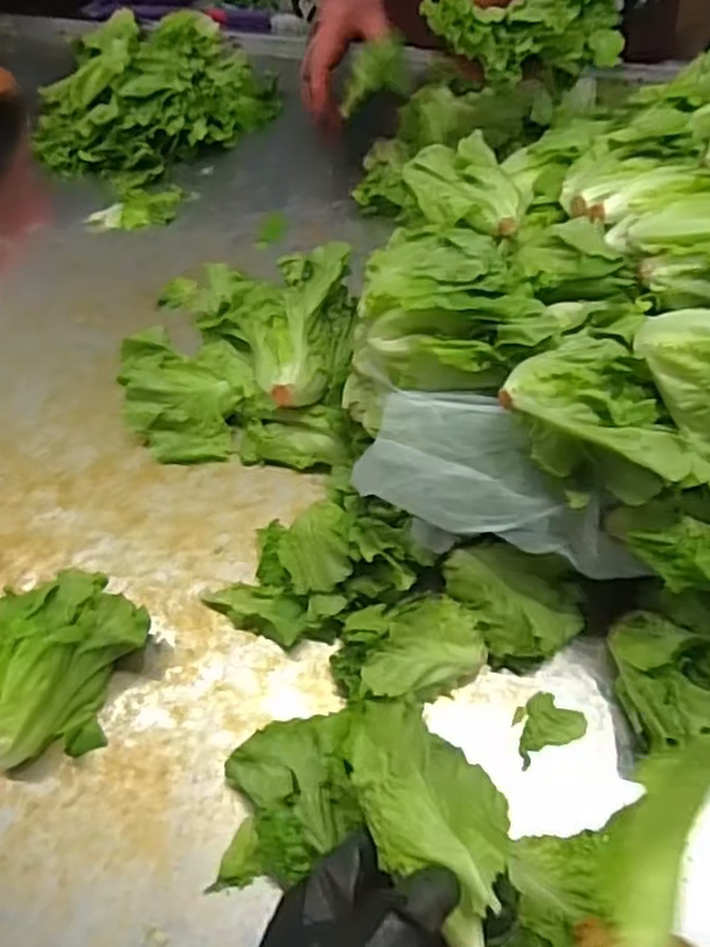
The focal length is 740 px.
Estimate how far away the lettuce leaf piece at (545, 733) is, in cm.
50.4
